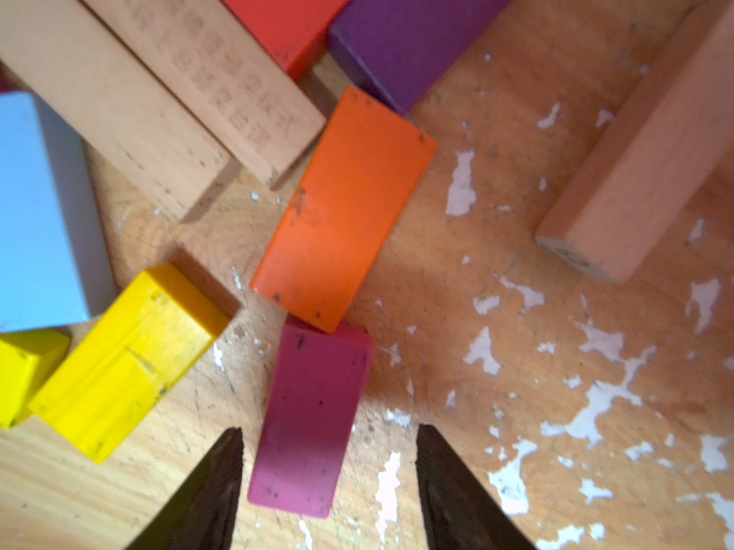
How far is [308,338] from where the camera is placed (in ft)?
0.293

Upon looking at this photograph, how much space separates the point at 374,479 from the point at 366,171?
0.355ft

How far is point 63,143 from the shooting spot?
7.9cm

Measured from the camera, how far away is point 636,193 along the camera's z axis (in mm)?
99

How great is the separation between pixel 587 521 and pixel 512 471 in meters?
0.040

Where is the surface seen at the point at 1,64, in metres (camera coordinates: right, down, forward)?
(-0.111, -0.060, 0.080)

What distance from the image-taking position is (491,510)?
67mm

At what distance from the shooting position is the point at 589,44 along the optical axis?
102 millimetres

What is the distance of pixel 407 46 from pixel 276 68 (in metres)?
0.035

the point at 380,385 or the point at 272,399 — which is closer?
the point at 272,399

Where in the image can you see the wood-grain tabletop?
(43, 500)

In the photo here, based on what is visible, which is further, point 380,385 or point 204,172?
point 380,385

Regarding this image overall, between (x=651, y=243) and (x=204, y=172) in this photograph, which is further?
(x=651, y=243)

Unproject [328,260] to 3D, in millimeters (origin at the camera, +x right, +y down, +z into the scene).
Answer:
(-12, -4, 89)

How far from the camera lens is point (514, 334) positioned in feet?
0.388

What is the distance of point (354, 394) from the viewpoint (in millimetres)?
95

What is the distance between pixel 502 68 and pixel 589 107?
3.1 centimetres

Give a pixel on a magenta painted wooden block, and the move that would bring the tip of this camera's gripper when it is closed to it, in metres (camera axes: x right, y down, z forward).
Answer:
[310,415], offset (-0.007, -0.009, -0.002)

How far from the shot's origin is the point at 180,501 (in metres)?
0.063
